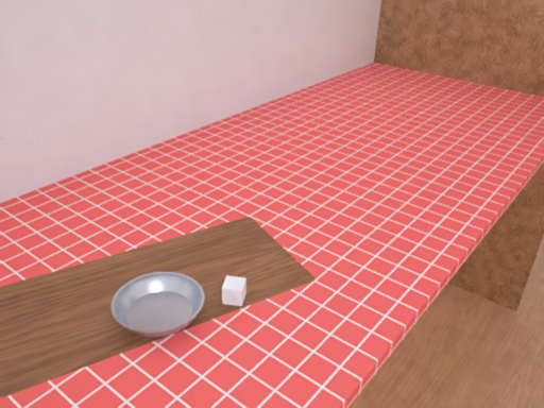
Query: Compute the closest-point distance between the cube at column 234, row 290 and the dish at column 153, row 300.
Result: 0.028 meters
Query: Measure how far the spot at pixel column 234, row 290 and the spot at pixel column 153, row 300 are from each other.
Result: 0.124 meters
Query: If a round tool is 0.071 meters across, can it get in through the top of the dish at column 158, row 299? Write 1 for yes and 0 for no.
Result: 1
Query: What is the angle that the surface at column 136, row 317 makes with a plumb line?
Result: 90 degrees
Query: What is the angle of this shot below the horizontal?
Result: 30 degrees
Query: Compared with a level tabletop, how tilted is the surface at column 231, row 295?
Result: 90 degrees
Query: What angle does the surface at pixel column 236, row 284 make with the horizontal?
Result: 1 degree
